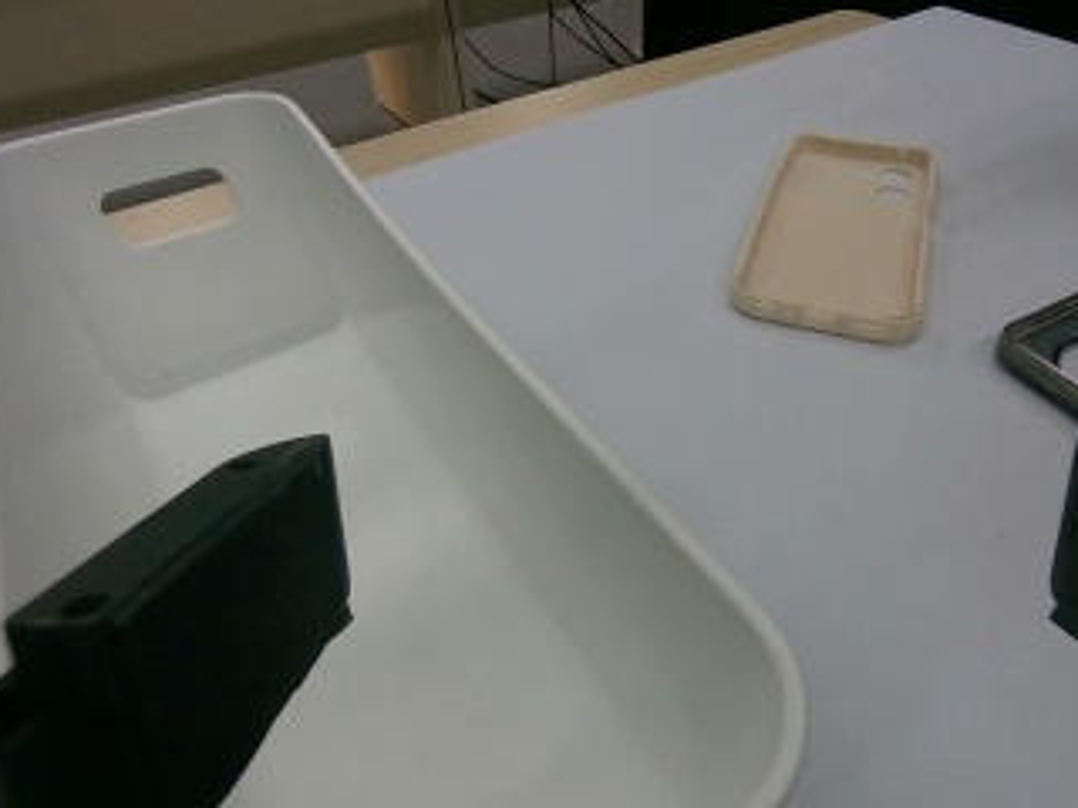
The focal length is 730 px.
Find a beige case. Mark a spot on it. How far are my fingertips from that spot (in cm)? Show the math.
Where the fingertips would meet: pixel (701, 452), depth ≈ 11.4 cm
Beige case: pixel (830, 277), depth ≈ 33.7 cm
Forward = object depth - fingertip depth = 33.7 - 11.4 = 22.3 cm
Right of the fingertips ≈ 7.8 cm
Down from the fingertips ≈ -6.6 cm
Straight-line distance = sqrt(forward^2 + right^2 + down^2) = sqrt(22.3^2 + 7.8^2 + (-6.6)^2) = 24.5 cm
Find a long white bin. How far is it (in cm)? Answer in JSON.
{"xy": [557, 668], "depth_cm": 20.0}
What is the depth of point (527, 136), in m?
0.449
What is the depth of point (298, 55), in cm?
149.7
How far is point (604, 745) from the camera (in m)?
0.186
